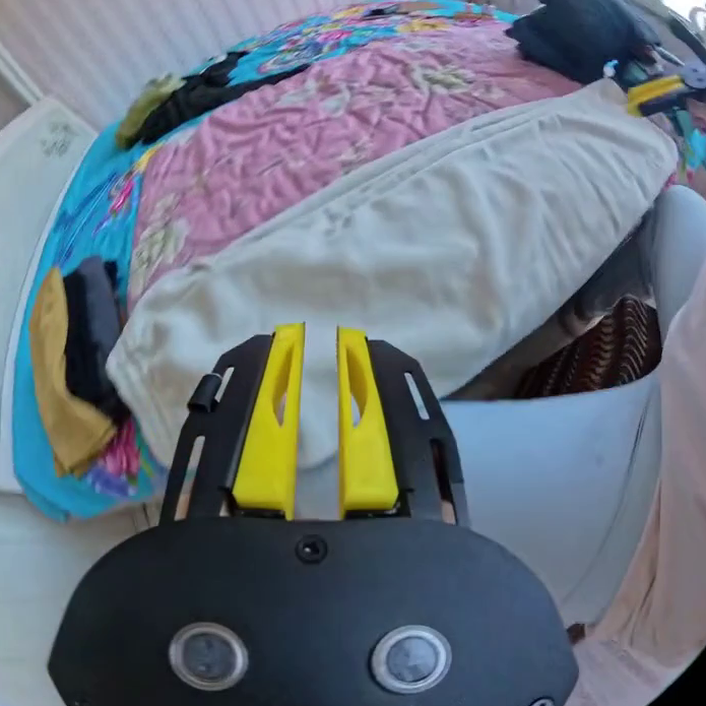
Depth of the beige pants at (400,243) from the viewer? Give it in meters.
0.365 m.
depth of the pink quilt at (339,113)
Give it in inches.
22.2 in.
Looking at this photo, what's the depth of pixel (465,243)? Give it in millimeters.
359 mm.
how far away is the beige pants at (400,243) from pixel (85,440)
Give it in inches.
24.3 in.
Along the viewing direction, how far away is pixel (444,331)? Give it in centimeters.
35.0 cm.
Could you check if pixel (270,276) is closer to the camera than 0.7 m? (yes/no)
Yes.
